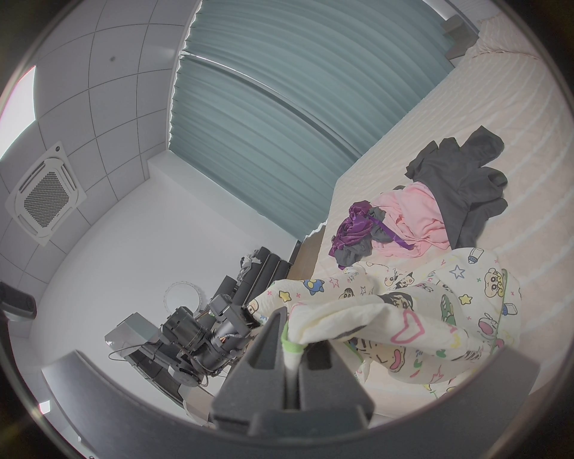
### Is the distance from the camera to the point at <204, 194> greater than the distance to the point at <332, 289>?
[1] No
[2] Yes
[2] Yes

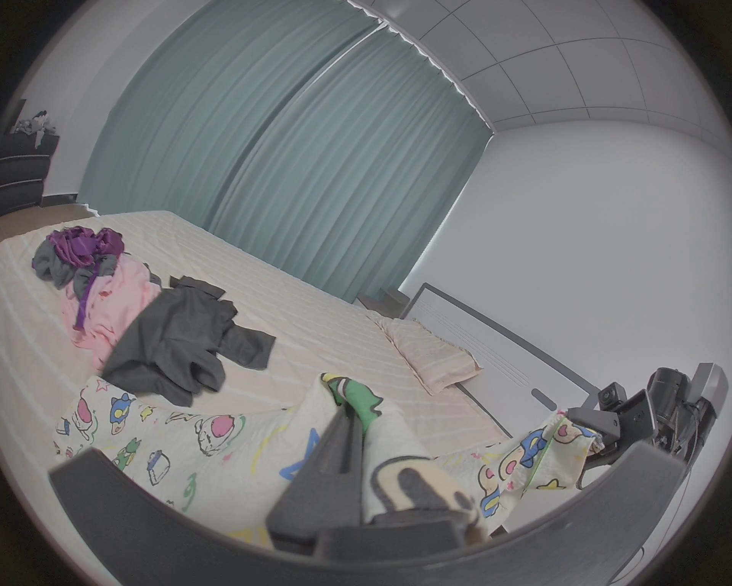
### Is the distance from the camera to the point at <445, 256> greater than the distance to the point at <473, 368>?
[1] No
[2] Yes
[2] Yes

